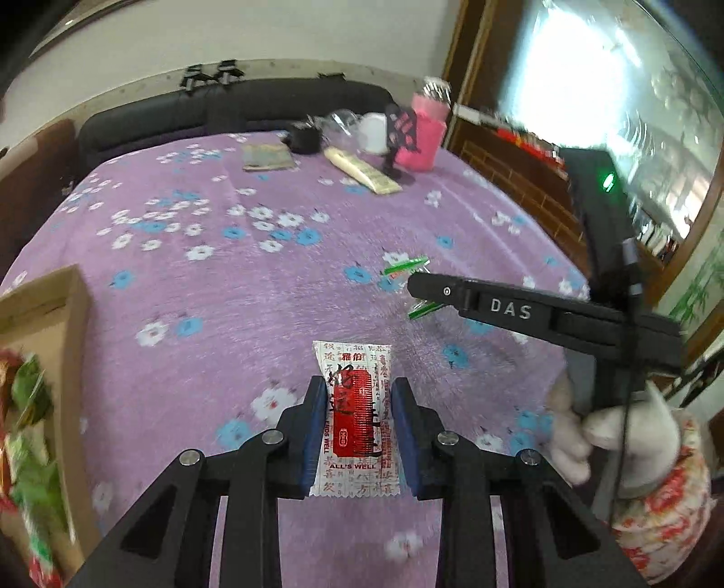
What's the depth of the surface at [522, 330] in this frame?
Approximately 10.0 cm
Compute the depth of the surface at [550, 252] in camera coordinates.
Approximately 34.0 cm
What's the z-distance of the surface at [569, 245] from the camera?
Approximately 73.8 cm
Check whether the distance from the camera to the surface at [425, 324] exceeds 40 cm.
No
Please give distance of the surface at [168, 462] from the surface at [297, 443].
Approximately 10.8 cm
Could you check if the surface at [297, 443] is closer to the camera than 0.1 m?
Yes
